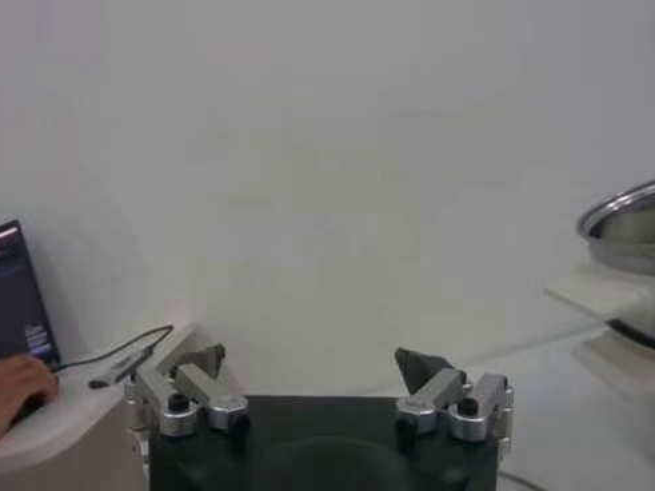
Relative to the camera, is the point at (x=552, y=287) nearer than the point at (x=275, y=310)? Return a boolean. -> true
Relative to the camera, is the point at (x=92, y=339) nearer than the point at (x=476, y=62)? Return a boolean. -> false
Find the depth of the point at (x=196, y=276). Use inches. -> It's about 27.0 inches away.
